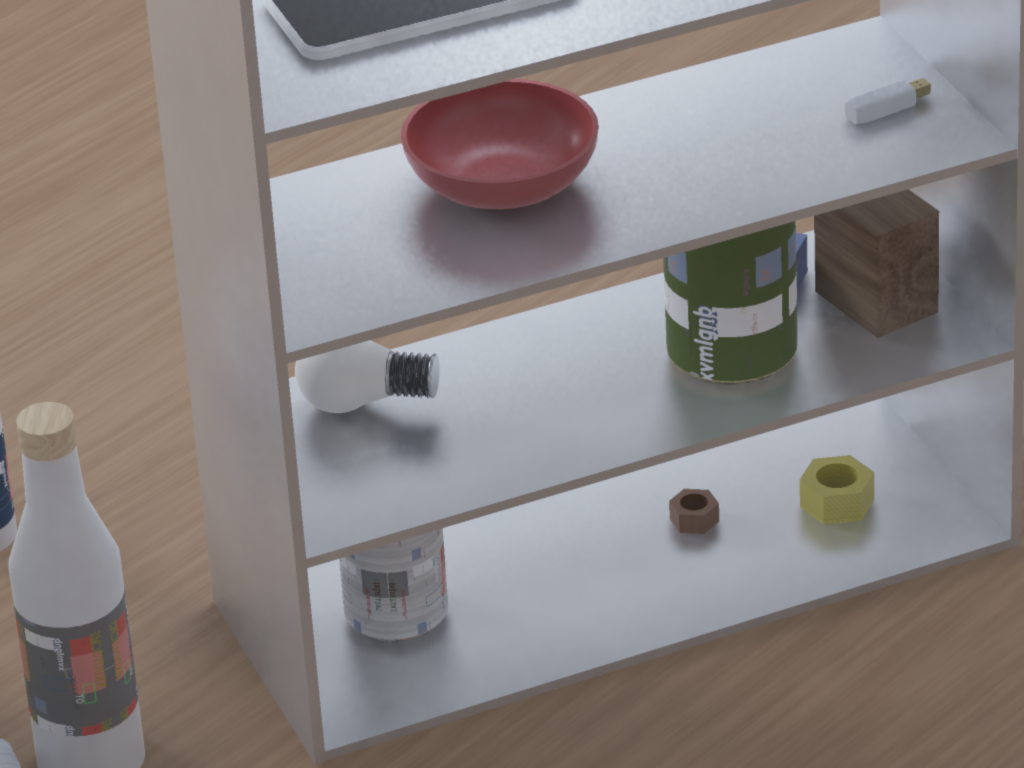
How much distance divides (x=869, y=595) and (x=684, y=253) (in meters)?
0.247

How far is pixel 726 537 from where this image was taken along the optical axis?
255.5 centimetres

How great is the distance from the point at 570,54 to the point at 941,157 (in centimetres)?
25.7

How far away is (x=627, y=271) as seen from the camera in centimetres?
280.4

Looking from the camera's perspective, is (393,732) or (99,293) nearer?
(393,732)

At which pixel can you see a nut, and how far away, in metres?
(837, 489), 2.554 metres

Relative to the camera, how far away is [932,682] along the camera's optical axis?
2446mm

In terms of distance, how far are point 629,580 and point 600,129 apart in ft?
0.899

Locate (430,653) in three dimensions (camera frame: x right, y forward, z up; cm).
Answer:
(-4.6, 248.0, -15.3)

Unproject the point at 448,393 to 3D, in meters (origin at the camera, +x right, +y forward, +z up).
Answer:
(-0.036, 2.457, -0.005)

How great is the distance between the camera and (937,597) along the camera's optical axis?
8.231 ft

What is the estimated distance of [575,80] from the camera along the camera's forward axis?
3.002 metres

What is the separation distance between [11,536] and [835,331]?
0.507 metres

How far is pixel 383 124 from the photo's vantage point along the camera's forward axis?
296.7 cm

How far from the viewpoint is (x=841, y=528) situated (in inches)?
100.66

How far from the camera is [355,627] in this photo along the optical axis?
8.170ft

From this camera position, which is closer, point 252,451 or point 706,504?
point 252,451

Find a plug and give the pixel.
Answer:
(885, 100)

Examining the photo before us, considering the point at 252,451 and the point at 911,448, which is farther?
the point at 911,448
